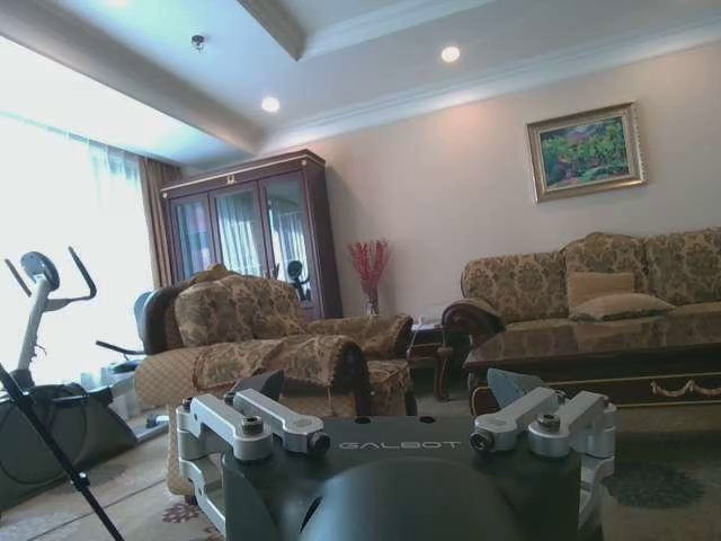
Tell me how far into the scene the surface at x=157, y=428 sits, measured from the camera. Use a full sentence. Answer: The range from the camera to the surface at x=157, y=428 is 310 centimeters.
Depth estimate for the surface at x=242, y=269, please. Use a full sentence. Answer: Along the camera's viewing axis, the surface at x=242, y=269 is 390 centimeters out.
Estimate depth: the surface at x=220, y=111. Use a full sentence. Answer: The surface at x=220, y=111 lies at roughly 374 centimeters from the camera.
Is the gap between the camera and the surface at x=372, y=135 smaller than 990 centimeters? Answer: yes
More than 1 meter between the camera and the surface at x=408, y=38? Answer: yes
